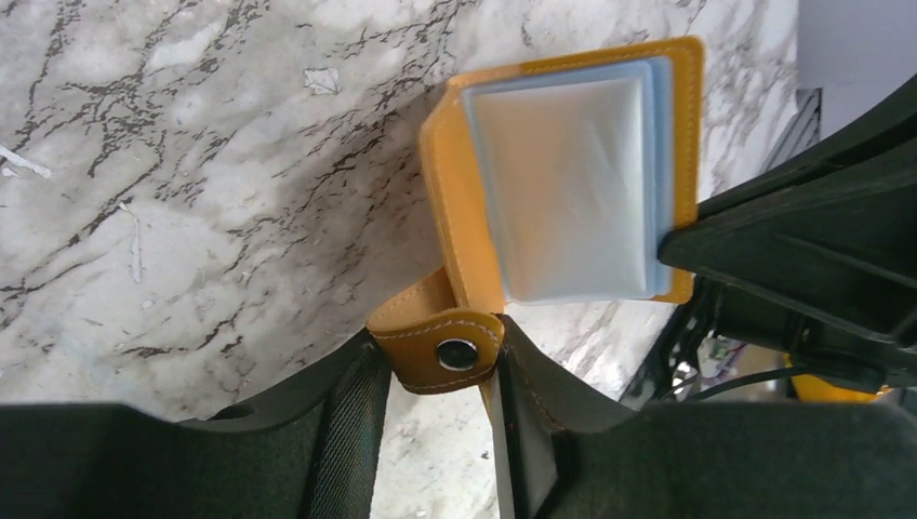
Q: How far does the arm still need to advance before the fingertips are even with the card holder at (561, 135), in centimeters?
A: 5.1 cm
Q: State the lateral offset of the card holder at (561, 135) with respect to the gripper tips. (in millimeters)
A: right by 40 mm
